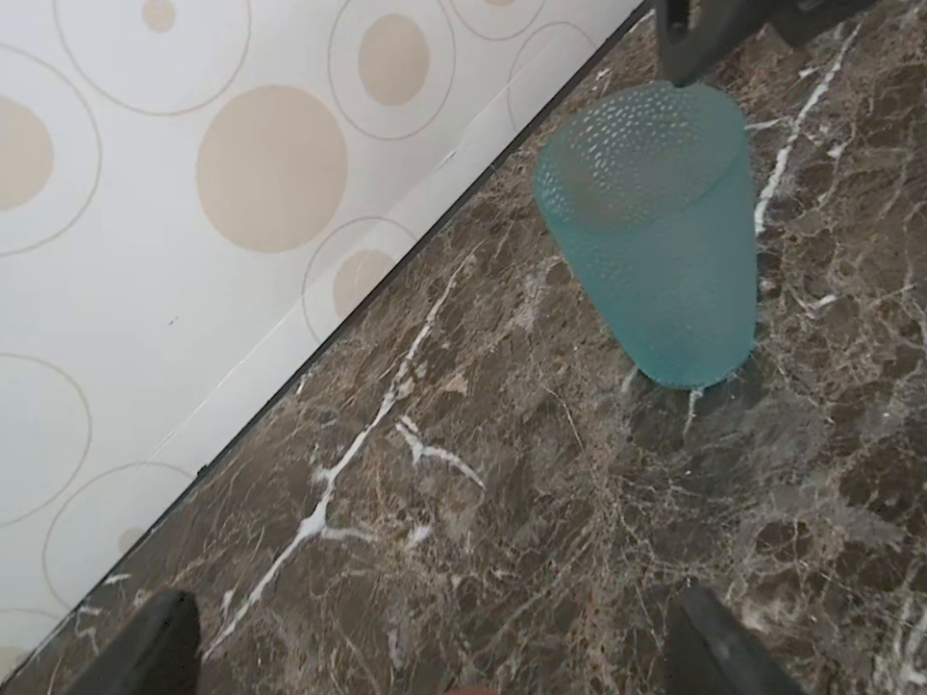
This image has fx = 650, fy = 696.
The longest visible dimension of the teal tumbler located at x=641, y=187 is 0.124 metres.
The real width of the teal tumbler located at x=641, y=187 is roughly 0.071 metres.
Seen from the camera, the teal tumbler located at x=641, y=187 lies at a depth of 0.239 metres.
